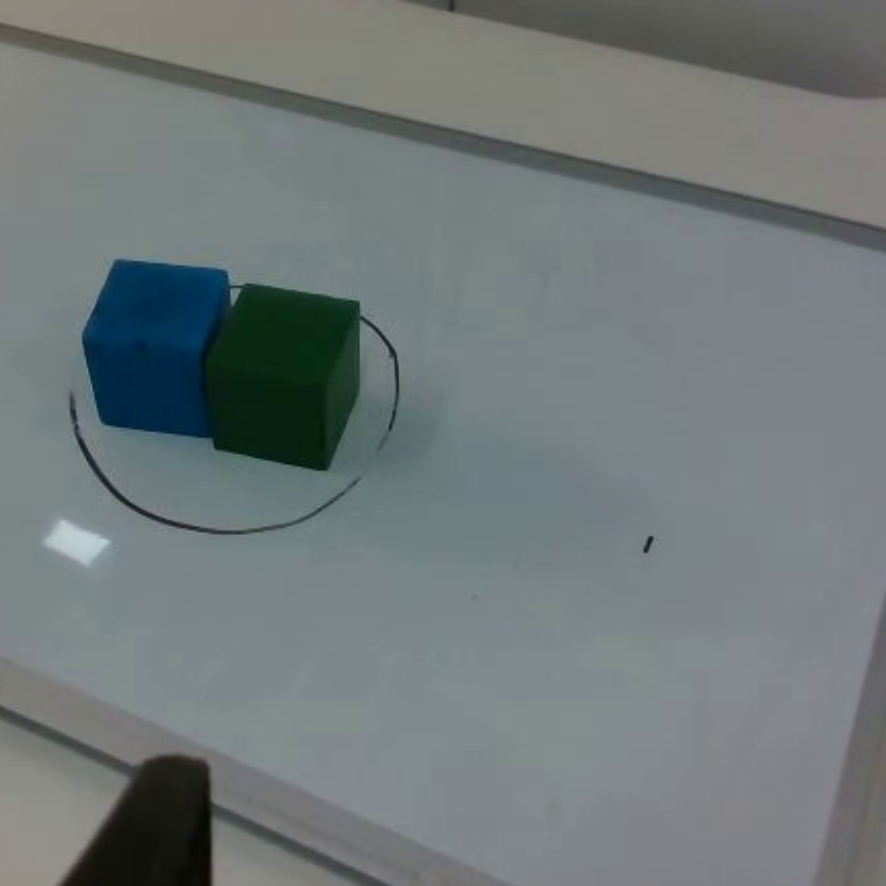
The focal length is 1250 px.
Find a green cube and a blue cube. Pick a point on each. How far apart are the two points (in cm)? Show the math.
Green cube: at (286, 352), depth: about 47.7 cm
Blue cube: at (157, 315), depth: about 49.3 cm
Difference in the image plane: about 5.3 cm
Depth difference = 49.3 - 47.7 = 1.6 cm
Total distance = sqrt(difference in the image plane^2 + depth difference^2) = sqrt(5.3^2 + 1.6^2) = 5.5 cm
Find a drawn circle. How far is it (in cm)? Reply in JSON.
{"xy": [179, 482], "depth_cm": 50.2}
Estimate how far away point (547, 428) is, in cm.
51.1
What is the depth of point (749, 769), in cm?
40.5
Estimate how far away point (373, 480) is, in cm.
49.7
